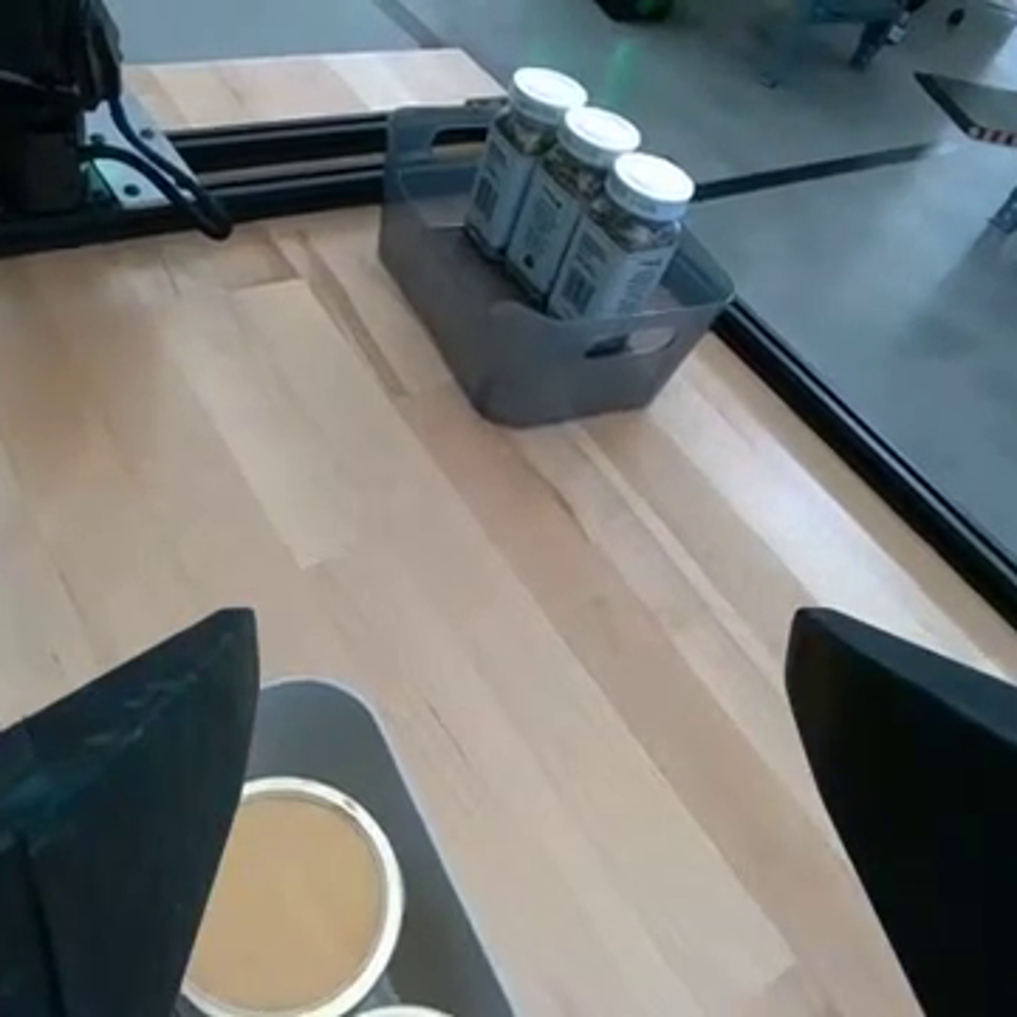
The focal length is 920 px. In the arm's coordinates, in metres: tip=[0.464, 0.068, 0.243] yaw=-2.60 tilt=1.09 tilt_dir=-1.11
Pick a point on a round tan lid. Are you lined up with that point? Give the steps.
Round tan lid: at (306, 902)
Spot straight below the gripper: (388, 976)
Offset right in the picture ~ -0.020 m
Offset up in the picture ~ 0.015 m
Picture right, in the arm's axes = (cos(yaw), sin(yaw)) = (cos(-2.60), sin(-2.60)) = (-0.857, -0.516)
Picture up, in the arm's axes = (-sin(yaw), cos(yaw)) = (0.516, -0.857)
Move = offset right * picture right + offset up * picture up = -0.020 * (-0.857, -0.516) + 0.015 * (0.516, -0.857) = (0.025, -0.003) m
New position = tip + move = (0.464, 0.068) + (0.025, -0.003) = (0.489, 0.065) m
Distance to move = sqrt(0.025**2 + (-0.003)**2) = 0.025 m
Lined up (within 0.02 m)? 0.025 >= 0.02, so no
